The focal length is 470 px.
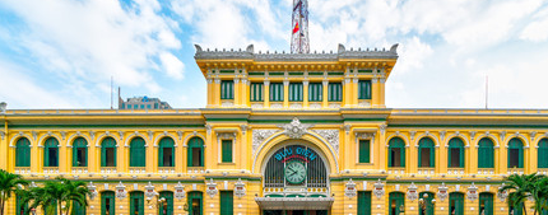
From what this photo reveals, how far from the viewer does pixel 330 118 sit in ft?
118

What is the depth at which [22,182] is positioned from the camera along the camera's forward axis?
106ft

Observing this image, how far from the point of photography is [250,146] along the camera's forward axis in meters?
36.4

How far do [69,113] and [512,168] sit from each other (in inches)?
1400

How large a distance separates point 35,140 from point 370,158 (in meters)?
26.5

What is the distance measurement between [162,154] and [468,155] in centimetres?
2433

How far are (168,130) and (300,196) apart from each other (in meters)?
11.7

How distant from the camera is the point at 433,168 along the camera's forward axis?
36931 millimetres

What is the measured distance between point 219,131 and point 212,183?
3963 mm

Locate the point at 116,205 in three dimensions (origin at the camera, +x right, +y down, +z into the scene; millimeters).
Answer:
(-12292, 7681, 37611)

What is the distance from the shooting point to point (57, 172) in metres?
38.5

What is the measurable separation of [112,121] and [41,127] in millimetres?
5717

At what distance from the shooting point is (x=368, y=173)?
3503 cm

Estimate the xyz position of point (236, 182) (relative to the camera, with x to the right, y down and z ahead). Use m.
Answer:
(-2.81, 5.64, 35.70)

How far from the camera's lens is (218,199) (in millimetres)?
35900

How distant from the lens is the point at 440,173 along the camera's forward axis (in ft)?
120

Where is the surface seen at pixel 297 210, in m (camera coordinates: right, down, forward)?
(1.97, 8.58, 39.26)

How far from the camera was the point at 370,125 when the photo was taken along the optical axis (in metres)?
35.3
